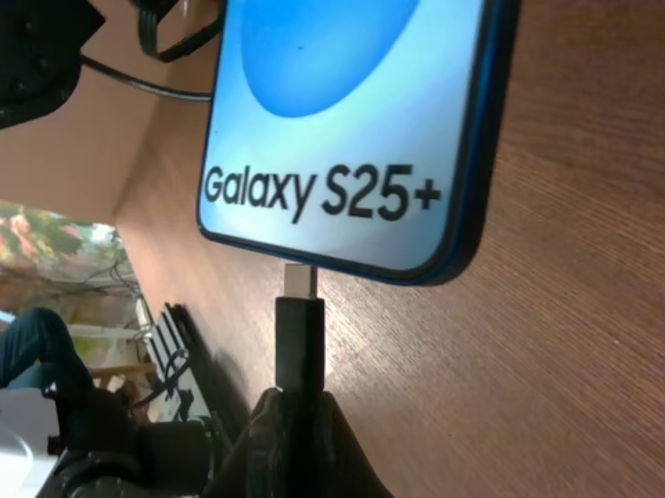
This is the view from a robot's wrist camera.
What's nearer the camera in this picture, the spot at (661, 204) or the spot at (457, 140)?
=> The spot at (457, 140)
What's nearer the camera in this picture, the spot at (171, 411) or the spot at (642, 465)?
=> The spot at (642, 465)
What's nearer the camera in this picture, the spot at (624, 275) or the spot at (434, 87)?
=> The spot at (434, 87)
